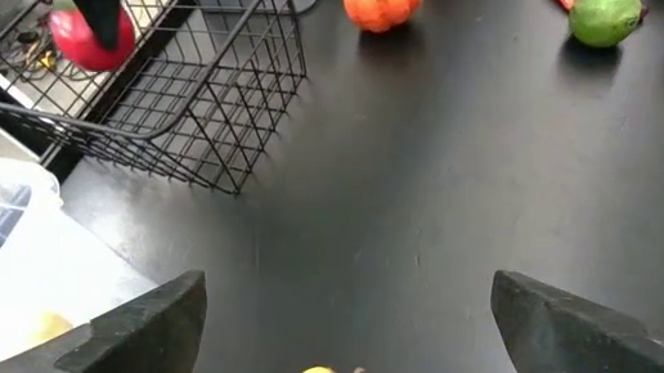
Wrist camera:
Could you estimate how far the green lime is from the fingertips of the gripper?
about 36.8 cm
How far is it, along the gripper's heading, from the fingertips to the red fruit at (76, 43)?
about 28.0 cm
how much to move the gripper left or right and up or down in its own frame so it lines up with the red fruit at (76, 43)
left 21.2 cm; up 7.3 cm
